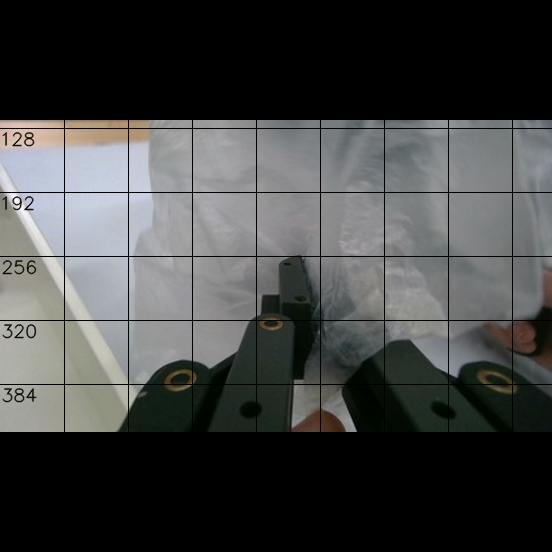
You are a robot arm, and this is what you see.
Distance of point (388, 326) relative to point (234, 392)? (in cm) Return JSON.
{"estimate_cm": 3.9}

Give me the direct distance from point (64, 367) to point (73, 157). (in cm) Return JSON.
{"estimate_cm": 23.6}

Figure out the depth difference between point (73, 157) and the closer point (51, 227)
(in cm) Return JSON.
{"estimate_cm": 6.5}

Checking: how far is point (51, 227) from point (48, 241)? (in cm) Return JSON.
{"estimate_cm": 1.7}

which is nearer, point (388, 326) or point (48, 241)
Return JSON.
{"estimate": "point (388, 326)"}

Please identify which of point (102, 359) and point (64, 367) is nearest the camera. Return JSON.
{"estimate": "point (102, 359)"}

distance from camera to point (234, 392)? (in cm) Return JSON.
{"estimate_cm": 5.2}

